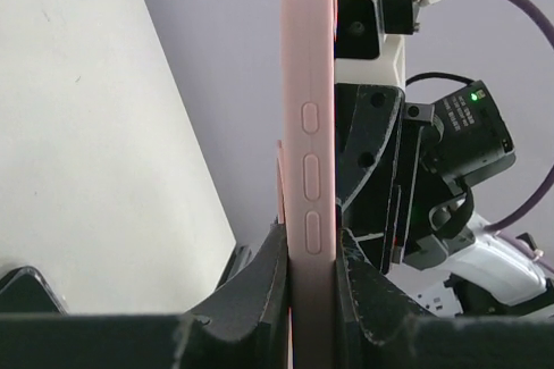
L/R offset to the pink phone case at 307,152 from the tips in centimeters?
=> Measured left/right from the fingertips, the pink phone case at 307,152 sits 0.1cm left.
